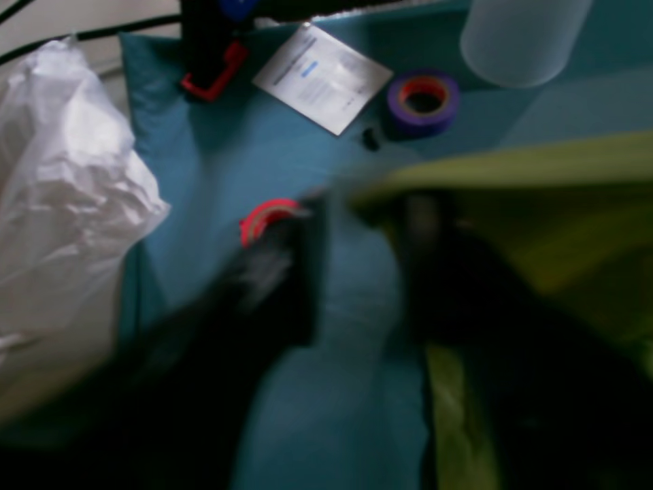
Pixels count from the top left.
Can you tell how far the white card at (324, 78) is from the camera? (in cm)
=> Its depth is about 30.8 cm.
I want to know how far the surface at (394, 435) is from the camera. (in cm)
=> Approximately 20.2 cm.
Work out how far the purple tape roll at (422, 101) is from the camera's viewpoint. (in cm)
=> It's about 27.6 cm away.
Distance of the white card at (324, 78) relative to the purple tape roll at (422, 101)? (in cm)
=> That's roughly 8.6 cm.
Let me know the depth of the surface at (377, 82). (in cm)
=> The camera is 29.6 cm from the surface at (377, 82).
Does the surface at (462, 128) appear closer to the camera than the surface at (389, 37) in this picture?
=> yes
How far is the surface at (52, 290) from me, looking through this camera? (in cm)
=> 21.9 cm or so.
Less than 50 cm from the camera: is that where the surface at (459, 99) is?
=> yes
